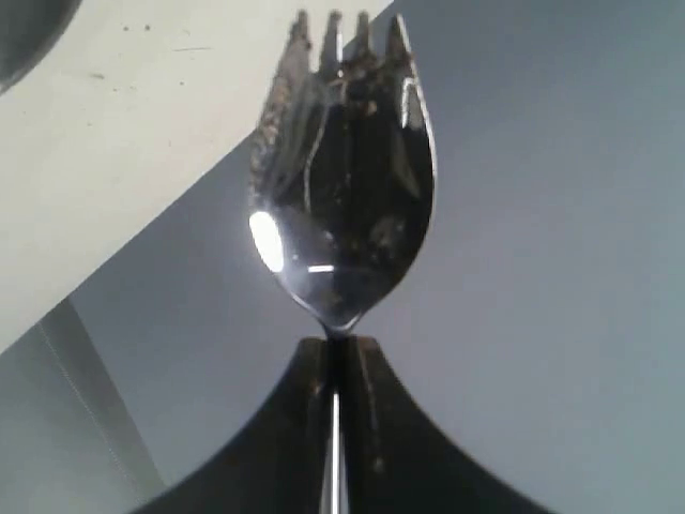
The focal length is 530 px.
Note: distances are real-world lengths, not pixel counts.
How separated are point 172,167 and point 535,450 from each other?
54.3cm

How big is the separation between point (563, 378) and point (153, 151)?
53.6 cm

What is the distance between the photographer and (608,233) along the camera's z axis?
621 mm

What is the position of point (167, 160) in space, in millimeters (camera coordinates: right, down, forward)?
(-134, -58, 409)

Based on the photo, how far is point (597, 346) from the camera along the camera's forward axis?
631 mm

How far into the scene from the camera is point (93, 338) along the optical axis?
880 millimetres

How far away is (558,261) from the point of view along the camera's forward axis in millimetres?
642

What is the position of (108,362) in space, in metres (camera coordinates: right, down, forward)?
(-0.379, 0.208, 0.869)

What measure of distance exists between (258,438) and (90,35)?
25.2 cm

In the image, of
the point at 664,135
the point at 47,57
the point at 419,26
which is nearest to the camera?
the point at 47,57

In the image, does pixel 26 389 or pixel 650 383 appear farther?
pixel 26 389

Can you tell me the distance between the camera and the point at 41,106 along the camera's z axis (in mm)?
282

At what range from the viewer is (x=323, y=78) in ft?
0.337

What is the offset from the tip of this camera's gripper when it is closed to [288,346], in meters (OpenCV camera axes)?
(-0.074, 0.126, 0.630)

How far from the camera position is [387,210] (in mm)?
108

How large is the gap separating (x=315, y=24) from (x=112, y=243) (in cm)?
26.1

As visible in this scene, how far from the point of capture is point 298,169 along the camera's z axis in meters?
0.106

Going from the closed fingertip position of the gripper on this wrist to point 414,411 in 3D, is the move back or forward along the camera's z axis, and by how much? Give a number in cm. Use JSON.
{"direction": "back", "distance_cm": 3.5}

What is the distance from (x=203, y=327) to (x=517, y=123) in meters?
0.523

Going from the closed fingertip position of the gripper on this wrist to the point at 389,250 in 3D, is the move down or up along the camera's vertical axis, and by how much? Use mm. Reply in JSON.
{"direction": "up", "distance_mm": 29}

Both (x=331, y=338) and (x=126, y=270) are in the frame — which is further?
(x=126, y=270)

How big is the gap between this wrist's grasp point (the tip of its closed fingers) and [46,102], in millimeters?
246

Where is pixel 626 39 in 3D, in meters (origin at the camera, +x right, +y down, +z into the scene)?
(0.323, -0.222, 0.603)

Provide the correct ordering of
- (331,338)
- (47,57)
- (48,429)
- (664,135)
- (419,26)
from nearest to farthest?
(331,338) → (47,57) → (664,135) → (419,26) → (48,429)

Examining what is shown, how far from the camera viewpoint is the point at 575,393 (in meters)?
0.640

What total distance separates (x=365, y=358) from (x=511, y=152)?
1.970 feet

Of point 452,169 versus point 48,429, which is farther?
point 48,429
